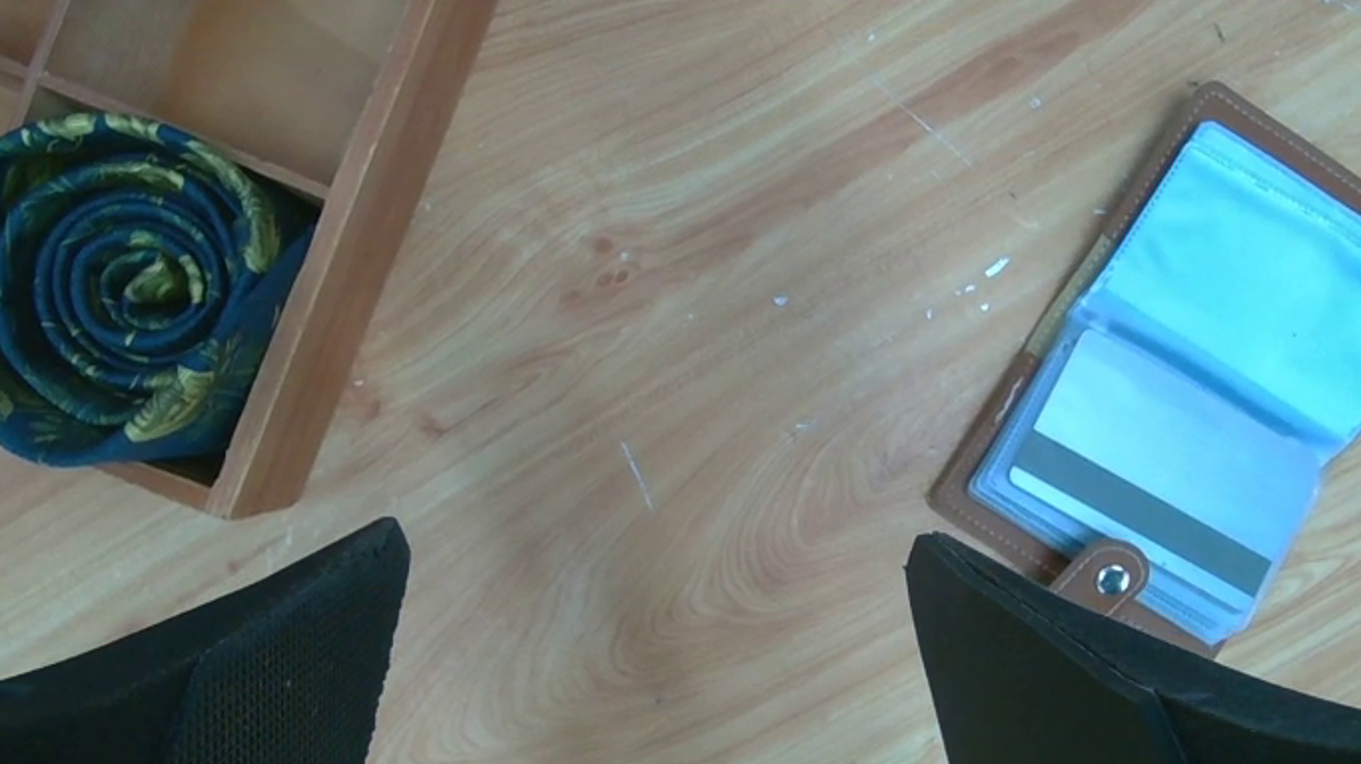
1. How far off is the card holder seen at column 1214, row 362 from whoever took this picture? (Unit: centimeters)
The camera is 26.3cm from the card holder seen at column 1214, row 362.
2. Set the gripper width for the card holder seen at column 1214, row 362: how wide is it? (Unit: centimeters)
About 9.8cm across.
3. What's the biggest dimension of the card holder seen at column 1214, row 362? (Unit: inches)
About 5.5in, I think.
